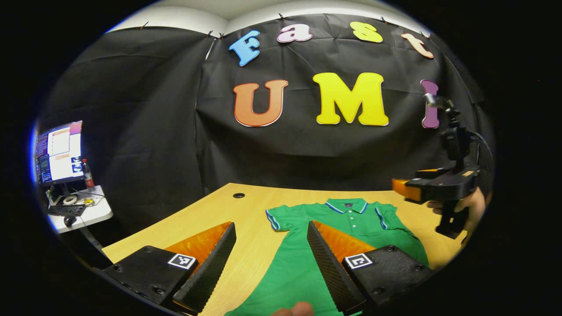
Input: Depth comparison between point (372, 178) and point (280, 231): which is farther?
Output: point (372, 178)
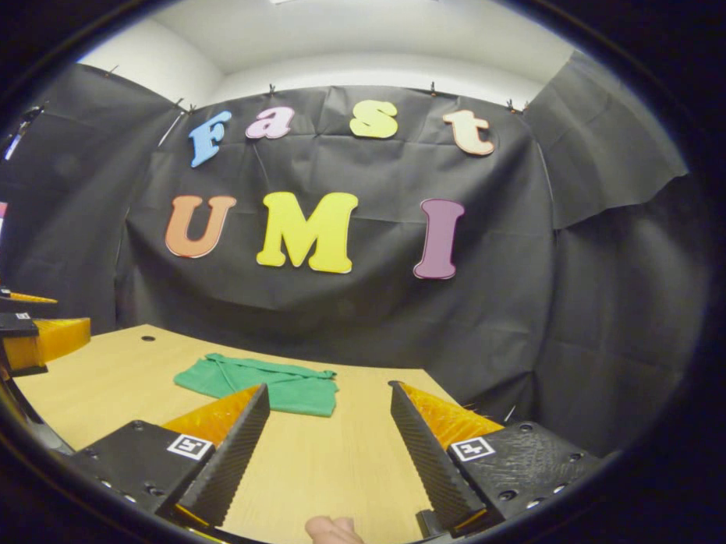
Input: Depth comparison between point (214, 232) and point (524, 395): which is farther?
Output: point (214, 232)
